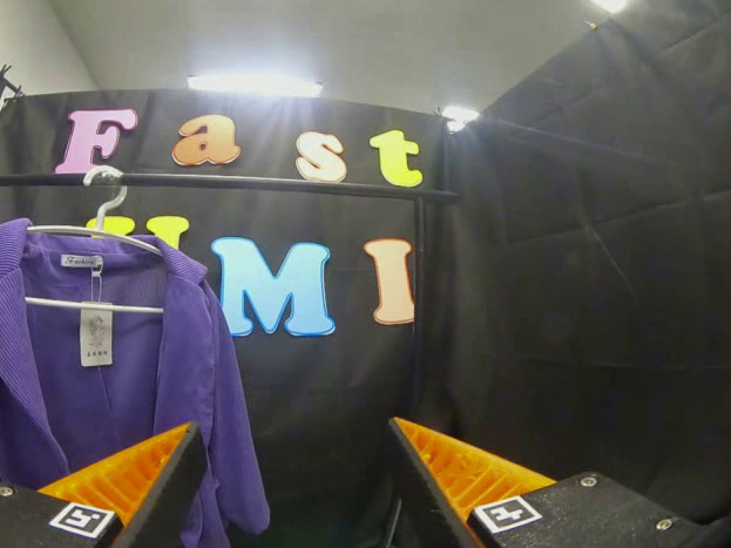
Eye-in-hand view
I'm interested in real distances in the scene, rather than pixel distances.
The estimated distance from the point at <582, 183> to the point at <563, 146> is 14 centimetres.
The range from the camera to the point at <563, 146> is 85 centimetres.
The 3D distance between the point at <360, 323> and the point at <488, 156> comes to 74 centimetres.
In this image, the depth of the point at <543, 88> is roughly 89 centimetres.
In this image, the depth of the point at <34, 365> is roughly 24 centimetres.
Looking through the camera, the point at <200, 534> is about 38 centimetres away.
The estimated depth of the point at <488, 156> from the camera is 115 centimetres.
